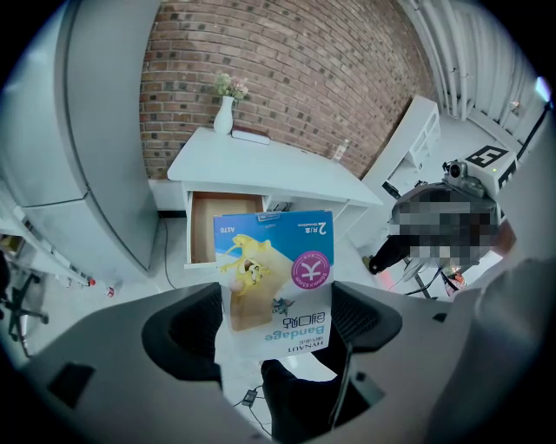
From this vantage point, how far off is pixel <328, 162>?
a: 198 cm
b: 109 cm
b
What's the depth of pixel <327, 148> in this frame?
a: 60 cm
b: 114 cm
b
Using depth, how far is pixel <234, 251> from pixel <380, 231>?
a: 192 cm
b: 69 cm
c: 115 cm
a
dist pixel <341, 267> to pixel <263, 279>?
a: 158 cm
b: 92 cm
a
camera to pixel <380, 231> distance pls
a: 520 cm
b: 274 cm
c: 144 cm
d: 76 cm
c
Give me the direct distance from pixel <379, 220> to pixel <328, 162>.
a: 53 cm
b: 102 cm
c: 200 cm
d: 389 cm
b
